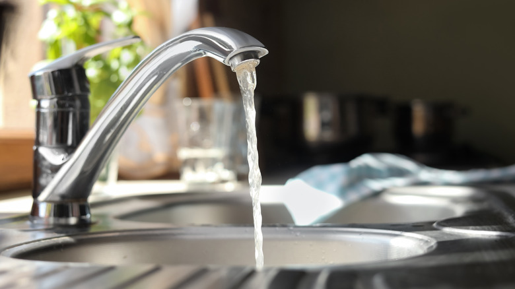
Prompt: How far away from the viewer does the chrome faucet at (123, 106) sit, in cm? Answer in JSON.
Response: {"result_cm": 70.9}

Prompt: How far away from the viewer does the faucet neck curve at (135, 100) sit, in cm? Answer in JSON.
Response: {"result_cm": 70.9}

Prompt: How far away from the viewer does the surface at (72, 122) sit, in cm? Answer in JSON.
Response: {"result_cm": 76.8}

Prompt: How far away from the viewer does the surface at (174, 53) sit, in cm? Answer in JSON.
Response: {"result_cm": 69.7}

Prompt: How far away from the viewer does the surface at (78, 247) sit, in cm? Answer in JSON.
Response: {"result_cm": 71.1}

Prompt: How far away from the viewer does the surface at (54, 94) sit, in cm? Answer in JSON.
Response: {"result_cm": 76.0}

